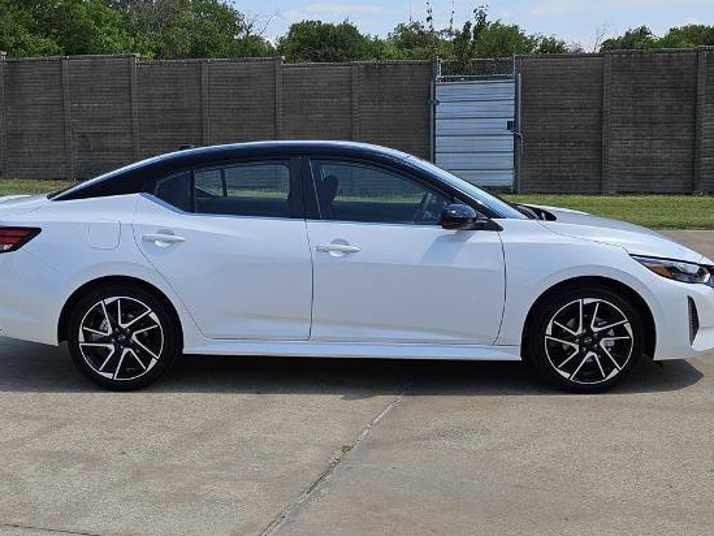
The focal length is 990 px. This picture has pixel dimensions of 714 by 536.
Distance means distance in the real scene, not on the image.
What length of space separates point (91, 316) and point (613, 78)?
53.5ft

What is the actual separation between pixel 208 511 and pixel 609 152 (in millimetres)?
17548

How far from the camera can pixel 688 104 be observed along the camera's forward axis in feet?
66.1

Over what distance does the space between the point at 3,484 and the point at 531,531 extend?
2437mm

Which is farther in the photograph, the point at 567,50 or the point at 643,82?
the point at 567,50

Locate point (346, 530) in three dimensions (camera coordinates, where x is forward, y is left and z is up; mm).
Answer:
(4139, 44, -1096)

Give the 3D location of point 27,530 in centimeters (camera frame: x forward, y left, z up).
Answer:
(412, 138, -110)

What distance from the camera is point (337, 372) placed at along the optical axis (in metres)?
6.69

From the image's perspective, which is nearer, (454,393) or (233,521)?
(233,521)

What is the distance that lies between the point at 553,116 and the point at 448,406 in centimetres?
1572

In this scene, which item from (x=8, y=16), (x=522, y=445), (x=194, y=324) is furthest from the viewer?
(x=8, y=16)

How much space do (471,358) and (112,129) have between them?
60.7 ft

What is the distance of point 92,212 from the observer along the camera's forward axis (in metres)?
6.20

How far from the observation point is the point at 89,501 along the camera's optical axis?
4.42m

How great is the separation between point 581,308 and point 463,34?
17.0 meters

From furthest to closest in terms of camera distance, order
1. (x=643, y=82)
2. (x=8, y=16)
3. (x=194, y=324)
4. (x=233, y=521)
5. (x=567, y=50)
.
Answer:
(x=567, y=50)
(x=8, y=16)
(x=643, y=82)
(x=194, y=324)
(x=233, y=521)

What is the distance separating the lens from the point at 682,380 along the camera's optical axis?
6.45 metres

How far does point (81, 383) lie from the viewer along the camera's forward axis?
21.1 ft

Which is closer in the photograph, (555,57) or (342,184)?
(342,184)

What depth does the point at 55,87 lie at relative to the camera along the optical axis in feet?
76.3

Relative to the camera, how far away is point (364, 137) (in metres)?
21.6

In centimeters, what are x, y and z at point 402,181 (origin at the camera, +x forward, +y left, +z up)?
(620, -29, 54)

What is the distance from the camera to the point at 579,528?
164 inches
